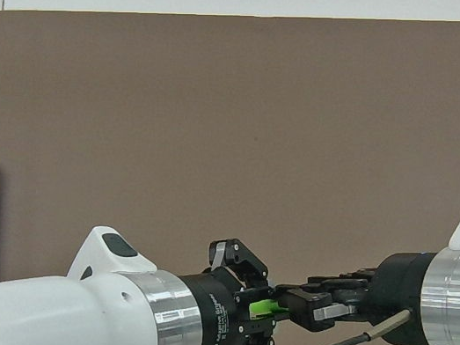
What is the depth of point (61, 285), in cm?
36.4
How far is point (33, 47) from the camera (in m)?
0.924
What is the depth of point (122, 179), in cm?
89.6
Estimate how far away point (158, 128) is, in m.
0.908
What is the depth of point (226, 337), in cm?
47.3
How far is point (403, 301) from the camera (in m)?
0.445
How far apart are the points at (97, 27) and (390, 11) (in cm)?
45.6
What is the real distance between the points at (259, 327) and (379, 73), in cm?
54.7
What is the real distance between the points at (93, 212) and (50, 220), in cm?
6.4
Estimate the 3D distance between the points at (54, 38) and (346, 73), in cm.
45.2
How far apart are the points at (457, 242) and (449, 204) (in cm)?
48.9
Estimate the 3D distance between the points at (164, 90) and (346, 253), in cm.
37.1
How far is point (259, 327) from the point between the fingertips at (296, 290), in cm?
7.2
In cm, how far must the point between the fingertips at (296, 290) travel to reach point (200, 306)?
16.9
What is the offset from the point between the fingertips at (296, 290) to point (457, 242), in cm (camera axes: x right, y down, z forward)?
10.4, -4.6, -16.5
